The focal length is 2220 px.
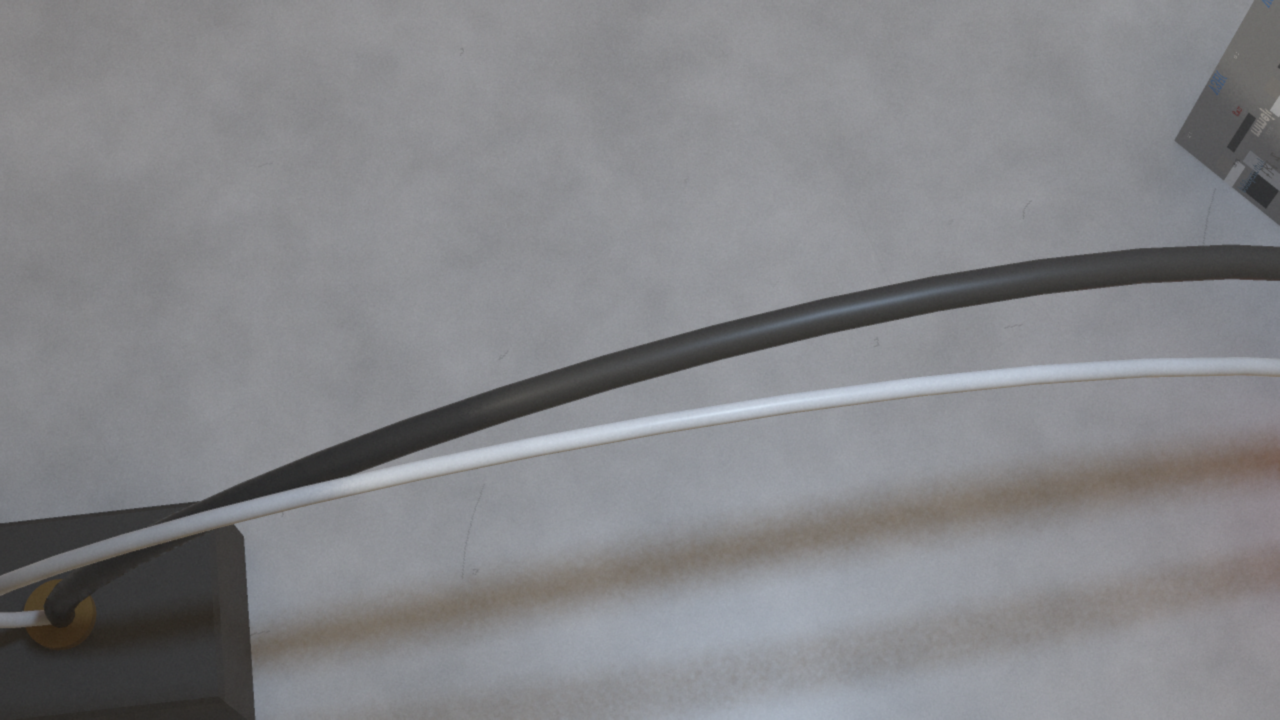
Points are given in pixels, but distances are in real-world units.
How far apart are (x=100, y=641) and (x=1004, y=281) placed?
347 millimetres

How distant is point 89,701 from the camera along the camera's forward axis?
0.747 m

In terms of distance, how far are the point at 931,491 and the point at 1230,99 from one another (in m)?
0.181

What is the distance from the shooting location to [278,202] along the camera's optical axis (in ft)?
2.842

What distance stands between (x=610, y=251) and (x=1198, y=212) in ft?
0.749

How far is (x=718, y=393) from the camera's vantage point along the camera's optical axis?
0.842 meters

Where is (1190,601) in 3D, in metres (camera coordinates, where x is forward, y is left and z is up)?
(0.817, -0.202, -0.089)

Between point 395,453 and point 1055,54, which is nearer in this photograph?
point 395,453

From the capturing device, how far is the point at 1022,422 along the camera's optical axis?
838 mm

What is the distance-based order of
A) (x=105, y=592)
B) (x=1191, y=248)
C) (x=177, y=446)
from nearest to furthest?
(x=1191, y=248) < (x=105, y=592) < (x=177, y=446)

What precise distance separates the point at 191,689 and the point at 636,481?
0.184 meters

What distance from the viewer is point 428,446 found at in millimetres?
603

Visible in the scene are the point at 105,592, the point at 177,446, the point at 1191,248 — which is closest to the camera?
the point at 1191,248

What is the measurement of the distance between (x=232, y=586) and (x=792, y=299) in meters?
0.237

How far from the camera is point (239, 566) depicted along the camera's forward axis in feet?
2.649

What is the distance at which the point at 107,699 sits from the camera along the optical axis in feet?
2.451

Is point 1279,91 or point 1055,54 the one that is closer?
point 1279,91

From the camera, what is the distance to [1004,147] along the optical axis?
2.855 ft

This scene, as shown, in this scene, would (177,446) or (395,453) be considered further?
(177,446)

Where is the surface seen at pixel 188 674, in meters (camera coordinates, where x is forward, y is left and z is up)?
(0.749, 0.152, -0.106)

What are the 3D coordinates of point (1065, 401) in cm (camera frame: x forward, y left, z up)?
(84.0, -16.1, -1.6)

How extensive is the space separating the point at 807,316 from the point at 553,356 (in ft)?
0.915

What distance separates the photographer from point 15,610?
0.756 m
